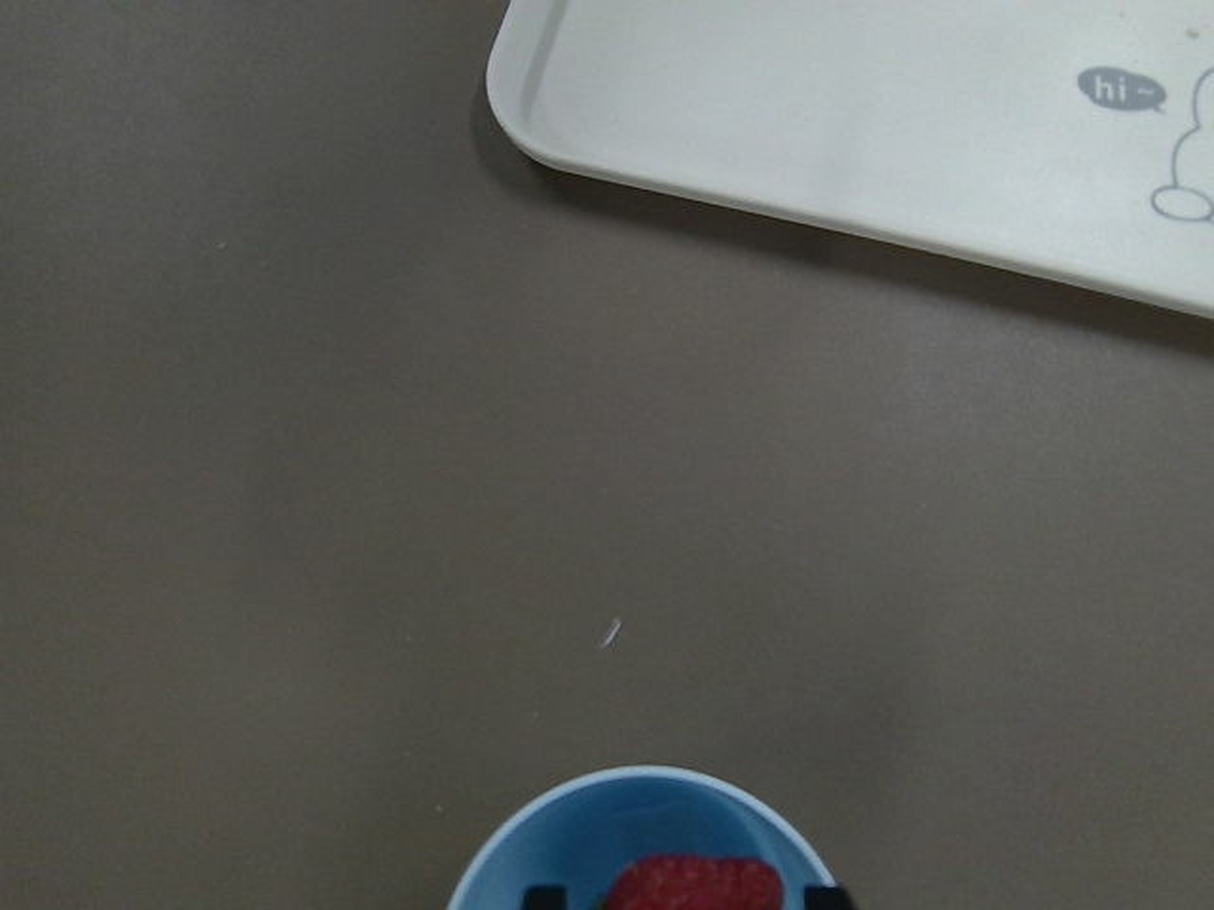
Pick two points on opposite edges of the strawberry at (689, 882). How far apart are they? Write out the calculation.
Physical size ≈ 2.8 cm
Edges: (615, 882), (780, 882)
Size in the image = 780 - 615 = 165 px
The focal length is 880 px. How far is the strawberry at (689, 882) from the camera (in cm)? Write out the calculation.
Distance from the camera = focal length · physical size / size in the image = 880 · 2.8 / 165 = 14.9 cm
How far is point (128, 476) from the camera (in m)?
0.27
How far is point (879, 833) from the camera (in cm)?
23.5
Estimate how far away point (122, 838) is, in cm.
24.5
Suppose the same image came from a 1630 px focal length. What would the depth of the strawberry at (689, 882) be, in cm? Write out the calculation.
Distance from the camera = focal length · physical size / size in the image = 1630 · 2.8 / 165 = 27.7 cm
